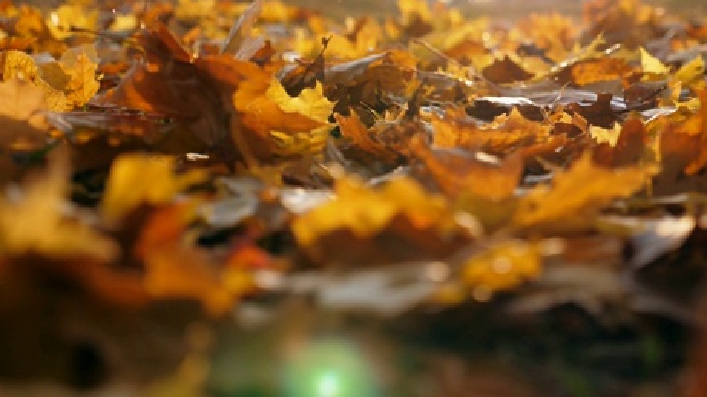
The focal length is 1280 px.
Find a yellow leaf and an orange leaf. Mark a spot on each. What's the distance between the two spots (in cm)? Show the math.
Yellow leaf: at (373, 210), depth ≈ 65.8 cm
Orange leaf: at (582, 190), depth ≈ 69.9 cm
Offset in the image plane ≈ 11.2 cm
Depth offset = 69.9 - 65.8 = 4.1 cm
Straight-line distance = √(offset in the image plane² + depth offset²) = √(11.2² + 4.1²) = 11.9 cm
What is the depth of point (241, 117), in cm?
91.6
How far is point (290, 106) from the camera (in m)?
0.968
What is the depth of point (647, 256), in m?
0.694
